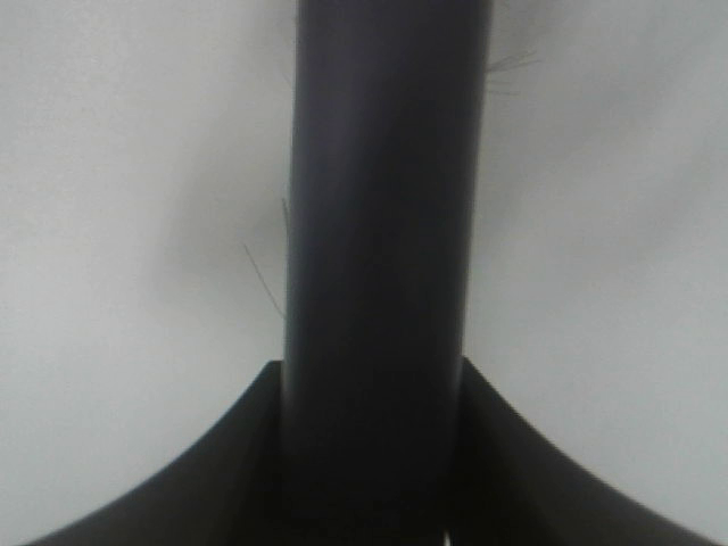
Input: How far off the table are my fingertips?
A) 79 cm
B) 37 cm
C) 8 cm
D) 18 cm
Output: C) 8 cm
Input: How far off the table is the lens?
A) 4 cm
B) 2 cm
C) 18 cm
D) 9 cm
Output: C) 18 cm
